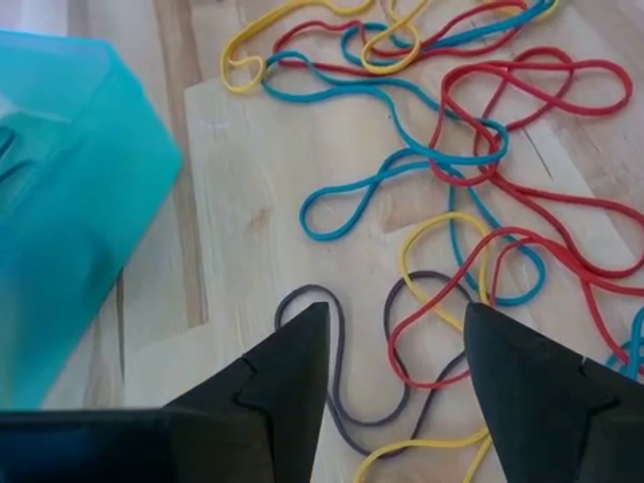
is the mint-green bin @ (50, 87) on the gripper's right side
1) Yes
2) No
2

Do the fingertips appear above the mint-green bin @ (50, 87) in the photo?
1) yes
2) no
2

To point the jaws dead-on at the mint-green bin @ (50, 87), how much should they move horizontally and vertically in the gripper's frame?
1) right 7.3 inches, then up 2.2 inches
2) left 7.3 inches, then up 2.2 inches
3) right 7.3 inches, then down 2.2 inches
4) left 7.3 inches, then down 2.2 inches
2

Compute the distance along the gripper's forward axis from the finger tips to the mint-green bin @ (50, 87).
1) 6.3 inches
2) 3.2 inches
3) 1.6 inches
1

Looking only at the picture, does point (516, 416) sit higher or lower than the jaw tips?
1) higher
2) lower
2

